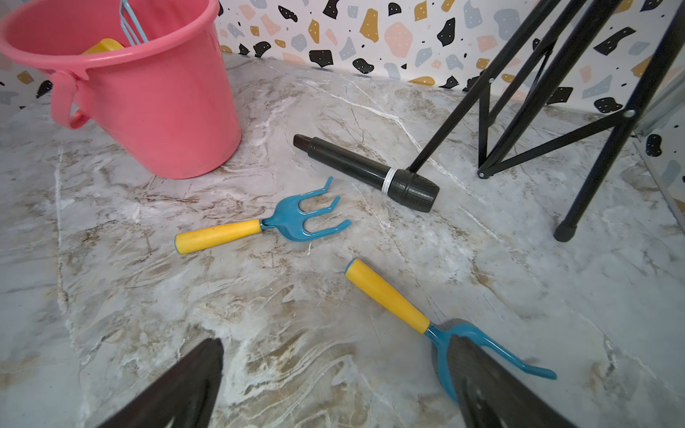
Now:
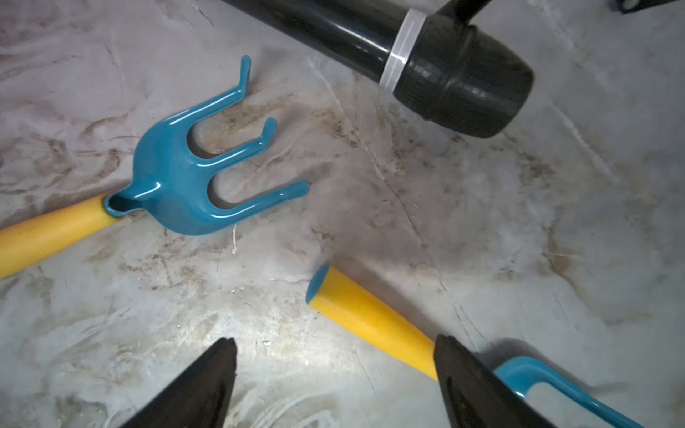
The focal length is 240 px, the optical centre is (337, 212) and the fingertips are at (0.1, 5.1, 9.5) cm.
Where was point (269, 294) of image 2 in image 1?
[323, 277]
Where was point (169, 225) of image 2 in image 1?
[283, 234]
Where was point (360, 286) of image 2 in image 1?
[372, 270]
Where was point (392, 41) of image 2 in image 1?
[385, 176]
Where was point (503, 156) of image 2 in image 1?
[441, 225]
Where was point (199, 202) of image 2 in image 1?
[298, 229]
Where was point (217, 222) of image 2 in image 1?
[304, 238]
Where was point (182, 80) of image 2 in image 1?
[298, 185]
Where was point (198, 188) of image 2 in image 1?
[298, 223]
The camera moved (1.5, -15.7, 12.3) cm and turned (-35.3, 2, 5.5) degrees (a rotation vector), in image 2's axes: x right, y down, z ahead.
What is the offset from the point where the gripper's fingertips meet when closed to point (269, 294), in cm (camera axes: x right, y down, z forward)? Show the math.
Same point in image 1: (323, 277)
Lens distortion: small
Corrected for the turn = (323, 277) rotated by (35.3, -2, -5.5) degrees = (313, 126)
Shift in y = 126 - 294 = -168 px
Pixels from centre = 126 - 212 = -86 px
Depth = (focal length · move down - pixels from centre · move ahead) / shift = (240 · (-15.7) - (-86) · 12.3) / (-168) = (-3768 - (-1057.8)) / (-168) = -2710.2 / (-168) = 16.1 cm
Right of the camera ≈ -4.6 cm
Down from the camera ≈ 5.1 cm
From the fingertips = (right, down, depth) - fingertips = (-4.6, 5.1, 16.1) - (0.1, 5.1, 9.5) = (-4.7, 0.0, 6.6) cm
Between the fingers? no
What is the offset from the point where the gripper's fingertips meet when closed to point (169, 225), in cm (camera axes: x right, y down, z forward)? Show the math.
Same point in image 1: (283, 234)
Lens distortion: small
Corrected for the turn = (283, 234) rotated by (35.3, -2, -5.5) degrees = (260, 80)
Shift in y = 80 - 225 = -145 px
Pixels from centre = 80 - 212 = -132 px
Depth = (focal length · move down - pixels from centre · move ahead) / shift = (240 · (-15.7) - (-132) · 12.3) / (-145) = (-3768 - (-1623.6)) / (-145) = -2144.4 / (-145) = 14.8 cm
Right of the camera = (x - centre x) · depth / focal length = (169 - 337) · 14.8 / 240 = -10.4 cm
Down from the camera = (y - centre y) · depth / focal length = (225 - 212) · 14.8 / 240 = 0.8 cm
From the fingertips = (right, down, depth) - fingertips = (-10.4, 0.8, 14.8) - (0.1, 5.1, 9.5) = (-10.5, -4.3, 5.3) cm
Between the fingers? no
